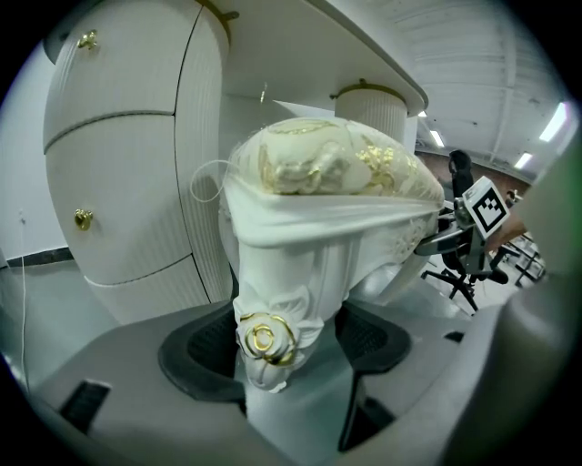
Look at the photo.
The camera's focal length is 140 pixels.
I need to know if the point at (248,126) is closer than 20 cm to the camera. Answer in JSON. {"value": false}
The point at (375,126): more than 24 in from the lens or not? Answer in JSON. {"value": false}
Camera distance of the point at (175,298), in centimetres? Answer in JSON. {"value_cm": 24.2}
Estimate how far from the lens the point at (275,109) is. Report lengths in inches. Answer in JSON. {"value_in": 21.6}
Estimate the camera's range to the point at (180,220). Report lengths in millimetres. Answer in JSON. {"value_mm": 252}
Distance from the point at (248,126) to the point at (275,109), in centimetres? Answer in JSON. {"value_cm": 16.7}
